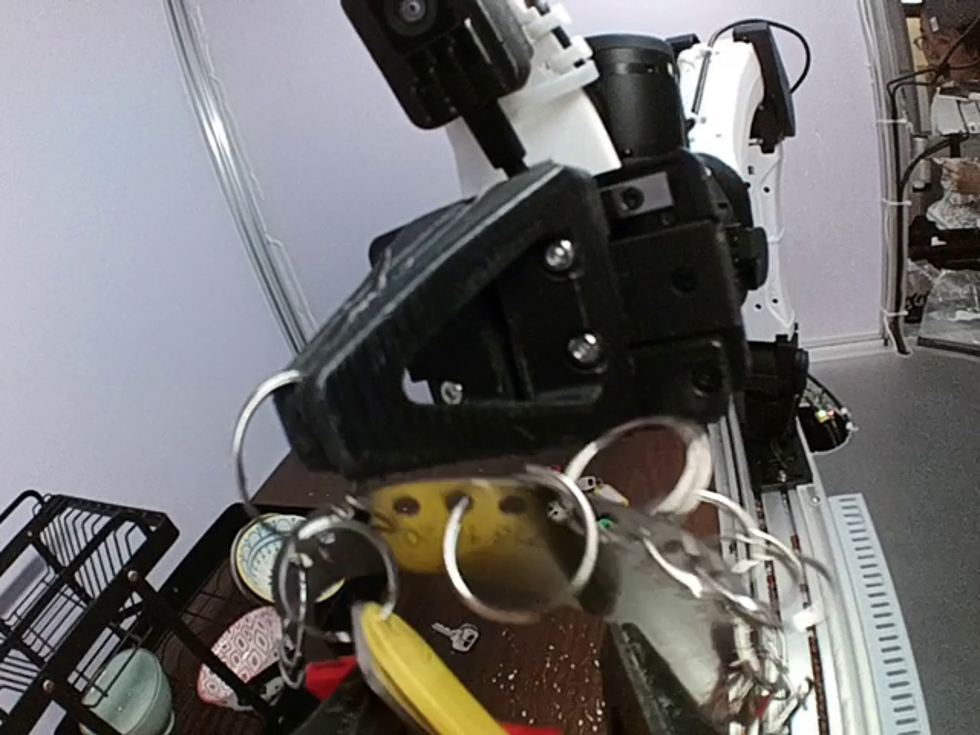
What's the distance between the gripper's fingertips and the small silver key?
About 40.3 cm

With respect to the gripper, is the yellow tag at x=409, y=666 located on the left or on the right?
Left

